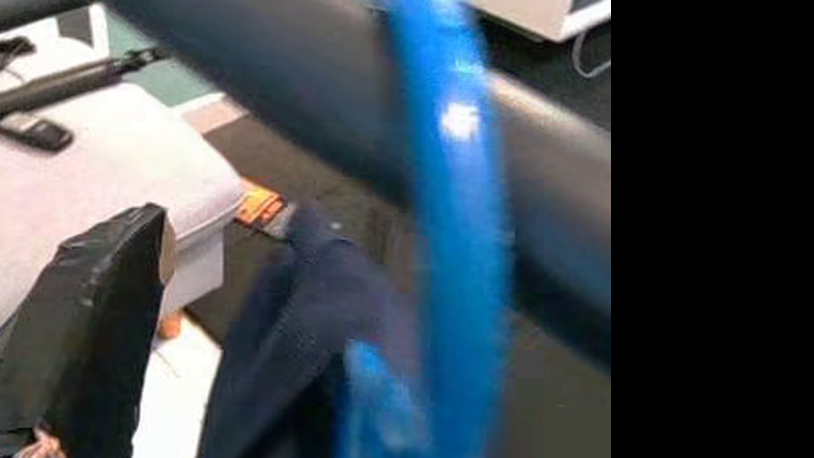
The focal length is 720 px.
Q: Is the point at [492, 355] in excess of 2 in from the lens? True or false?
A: true
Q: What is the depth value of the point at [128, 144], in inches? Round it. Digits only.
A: 38
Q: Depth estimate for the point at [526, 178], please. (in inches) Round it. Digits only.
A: 3
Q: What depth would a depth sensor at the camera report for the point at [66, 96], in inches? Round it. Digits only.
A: 40
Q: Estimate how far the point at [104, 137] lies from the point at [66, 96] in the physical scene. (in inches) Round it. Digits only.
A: 4
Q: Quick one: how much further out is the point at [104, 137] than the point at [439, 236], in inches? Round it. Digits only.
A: 35
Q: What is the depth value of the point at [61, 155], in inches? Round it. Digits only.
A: 37
